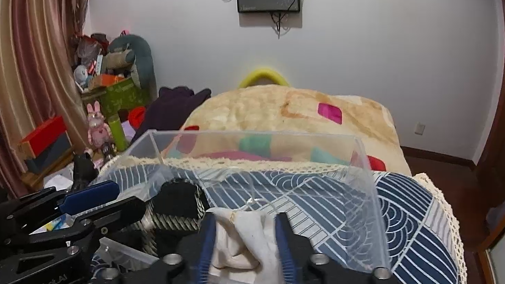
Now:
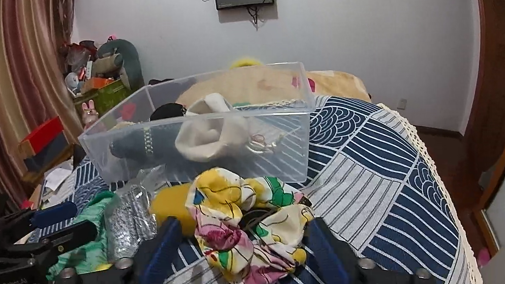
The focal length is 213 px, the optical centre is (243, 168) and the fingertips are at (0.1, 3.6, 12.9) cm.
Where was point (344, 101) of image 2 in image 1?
[395, 188]
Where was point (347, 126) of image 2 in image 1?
[398, 239]
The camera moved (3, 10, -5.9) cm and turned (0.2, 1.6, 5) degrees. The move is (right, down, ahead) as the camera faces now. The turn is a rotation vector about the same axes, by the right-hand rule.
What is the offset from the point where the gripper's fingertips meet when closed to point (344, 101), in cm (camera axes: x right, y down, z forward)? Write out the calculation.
Match in image 1: (395, 188)
Lens distortion: too large to triangulate
Depth ≈ 25.4 cm
Right of the camera ≈ 13.7 cm
Down from the camera ≈ -9.1 cm
Offset = (right, down, depth) − fingertips = (13.7, -9.1, 25.4) − (0.1, 3.6, 12.9) = (13.6, -12.7, 12.5) cm
Would closing now pinch that exact spot? no
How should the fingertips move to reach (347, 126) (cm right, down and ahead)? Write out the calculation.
Match in image 1: (398, 239)
Lens distortion: too large to triangulate
Depth ≈ 21.4 cm
Right of the camera ≈ 11.6 cm
Down from the camera ≈ -4.7 cm
Offset = (right, down, depth) − fingertips = (11.6, -4.7, 21.4) − (0.1, 3.6, 12.9) = (11.5, -8.3, 8.5) cm
Would closing now pinch that exact spot? no
